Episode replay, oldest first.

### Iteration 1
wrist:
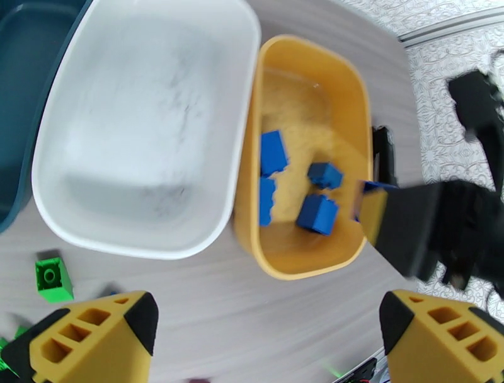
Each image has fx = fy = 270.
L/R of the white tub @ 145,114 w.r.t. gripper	left

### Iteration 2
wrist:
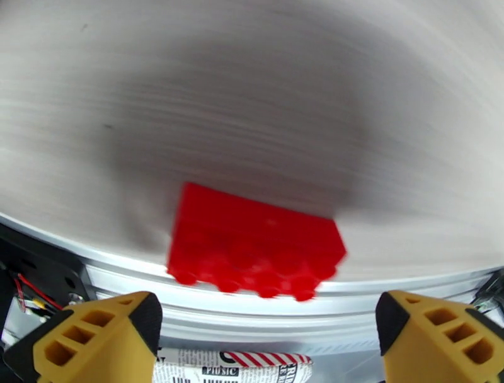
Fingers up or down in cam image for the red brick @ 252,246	up

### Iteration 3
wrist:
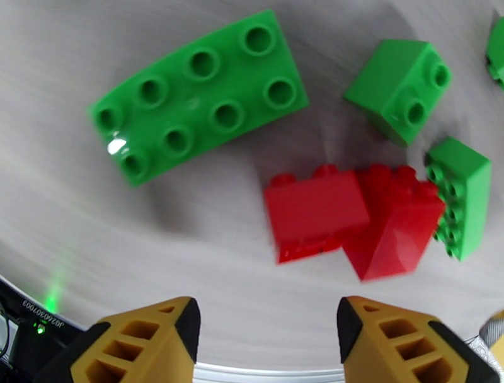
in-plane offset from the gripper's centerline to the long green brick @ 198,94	left 1.9 cm, up 7.5 cm

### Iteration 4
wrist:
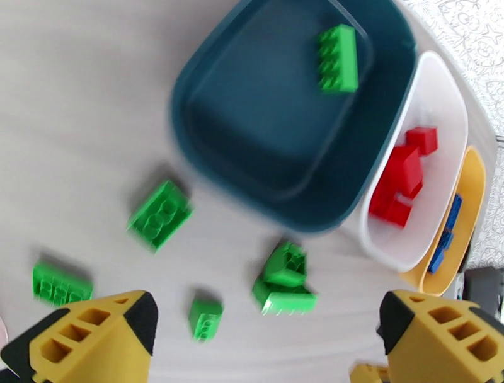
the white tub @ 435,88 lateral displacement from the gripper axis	right 23.1 cm
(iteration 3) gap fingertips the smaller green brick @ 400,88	9.2 cm
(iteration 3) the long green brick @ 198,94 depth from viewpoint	6.9 cm
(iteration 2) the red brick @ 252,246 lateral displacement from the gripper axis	left 0.4 cm
